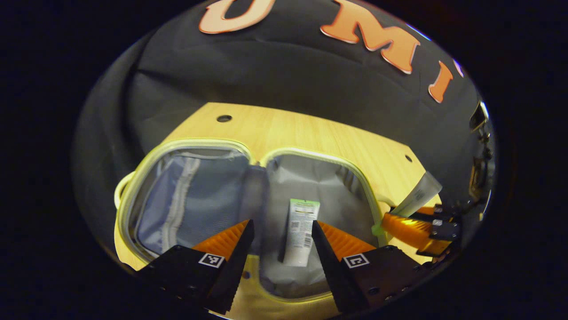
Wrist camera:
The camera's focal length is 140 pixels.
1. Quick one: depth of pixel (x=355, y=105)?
That's 19.3 in.
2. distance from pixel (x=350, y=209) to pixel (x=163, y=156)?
Around 16.6 in.
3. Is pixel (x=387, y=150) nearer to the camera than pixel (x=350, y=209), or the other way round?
The closer one is pixel (x=350, y=209).
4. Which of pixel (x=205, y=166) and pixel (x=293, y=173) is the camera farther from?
Pixel (x=293, y=173) is deeper.
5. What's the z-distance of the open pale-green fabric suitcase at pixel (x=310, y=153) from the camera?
About 11.7 in from the camera.
